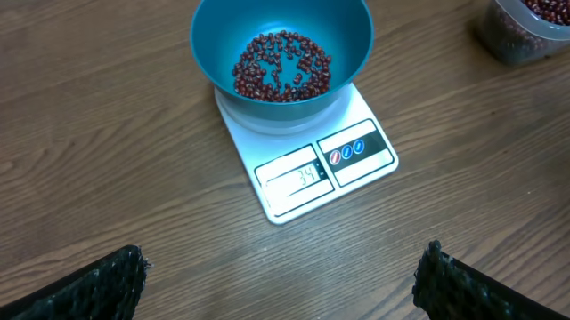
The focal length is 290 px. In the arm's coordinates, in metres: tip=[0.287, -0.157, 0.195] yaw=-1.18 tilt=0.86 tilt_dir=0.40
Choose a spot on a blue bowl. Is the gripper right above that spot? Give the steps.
Blue bowl: pixel (230, 21)
Where the gripper would land: (285, 275)
Error right in the picture ~ -0.061 m
Error up in the picture ~ 0.249 m
Picture right, in the arm's axes = (cos(yaw), sin(yaw)) = (cos(-1.18), sin(-1.18)) = (0.381, -0.925)
Picture up, in the arm's axes = (-sin(yaw), cos(yaw)) = (0.925, 0.381)
Move = error right * picture right + error up * picture up = -0.061 * (0.381, -0.925) + 0.249 * (0.925, 0.381) = (0.207, 0.151) m
Goal = tip + move = (0.287, -0.157) + (0.207, 0.151) = (0.494, -0.006) m
Length of the move = sqrt(0.207**2 + 0.151**2) = 0.256 m
Lined up (within 0.02 m)? 0.256 >= 0.02, so no
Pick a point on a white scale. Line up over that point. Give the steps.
White scale: pixel (313, 156)
Where the gripper would land: (285, 275)
Error right in the picture ~ 0.028 m
Error up in the picture ~ 0.116 m
Picture right, in the arm's axes = (cos(yaw), sin(yaw)) = (cos(-1.18), sin(-1.18)) = (0.381, -0.925)
Picture up, in the arm's axes = (-sin(yaw), cos(yaw)) = (0.925, 0.381)
Move = error right * picture right + error up * picture up = 0.028 * (0.381, -0.925) + 0.116 * (0.925, 0.381) = (0.118, 0.018) m
Goal = tip + move = (0.287, -0.157) + (0.118, 0.018) = (0.405, -0.139) m
Length of the move = sqrt(0.118**2 + 0.018**2) = 0.119 m
Already lined up (within 0.02 m)? 0.119 >= 0.02, so no
